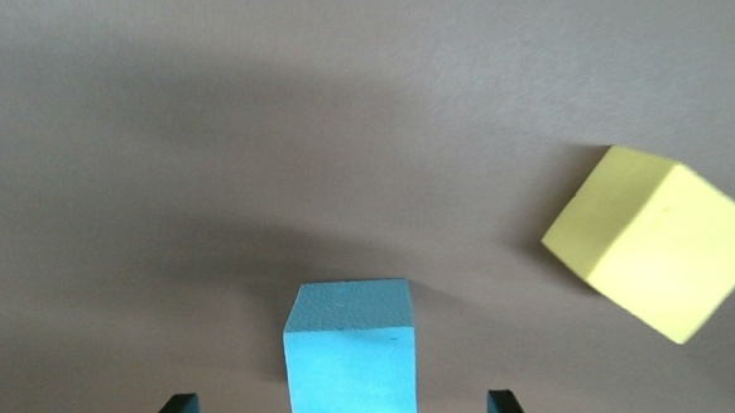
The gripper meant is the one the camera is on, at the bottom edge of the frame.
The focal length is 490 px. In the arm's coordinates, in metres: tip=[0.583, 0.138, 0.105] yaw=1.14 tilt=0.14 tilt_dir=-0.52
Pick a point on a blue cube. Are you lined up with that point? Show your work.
Blue cube: at (351, 364)
Spot straight below the gripper: (353, 314)
Error right in the image ≈ -0.001 m
Error up in the image ≈ -0.019 m
Image right, in the arm's axes = (cos(yaw), sin(yaw)) = (cos(1.14), sin(1.14)) = (0.418, 0.909)
Image up, in the arm's axes = (-sin(yaw), cos(yaw)) = (-0.909, 0.418)
Move = error right · image right + error up · image up = -0.001 · (0.418, 0.909) + (-0.019) · (-0.909, 0.418) = (0.017, -0.009) m
Target = tip + move = (0.583, 0.138) + (0.017, -0.009) = (0.600, 0.129) m
Distance to move = √(0.017² + (-0.009)²) = 0.019 m
Lined up (within 0.02 m)? 0.019 < 0.02, so yes
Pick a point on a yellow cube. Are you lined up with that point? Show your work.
Yellow cube: at (657, 240)
Spot straight below the gripper: (353, 314)
Error right in the image ≈ 0.129 m
Error up in the image ≈ 0.037 m
Image right, in the arm's axes = (cos(yaw), sin(yaw)) = (cos(1.14), sin(1.14)) = (0.418, 0.909)
Image up, in the arm's axes = (-sin(yaw), cos(yaw)) = (-0.909, 0.418)
Move = error right · image right + error up · image up = 0.129 · (0.418, 0.909) + 0.037 · (-0.909, 0.418) = (0.020, 0.133) m
Target = tip + move = (0.583, 0.138) + (0.020, 0.133) = (0.603, 0.271) m
Distance to move = √(0.020² + 0.133²) = 0.134 m
Lined up (within 0.02 m)? 0.134 ≥ 0.02, so no
